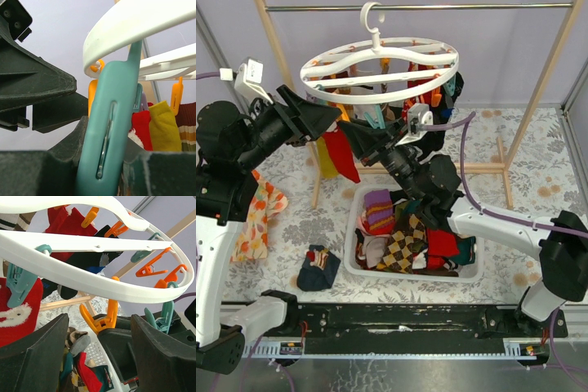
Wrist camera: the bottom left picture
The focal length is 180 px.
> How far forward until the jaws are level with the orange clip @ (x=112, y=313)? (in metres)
0.020 m
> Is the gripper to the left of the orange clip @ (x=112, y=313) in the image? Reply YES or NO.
YES
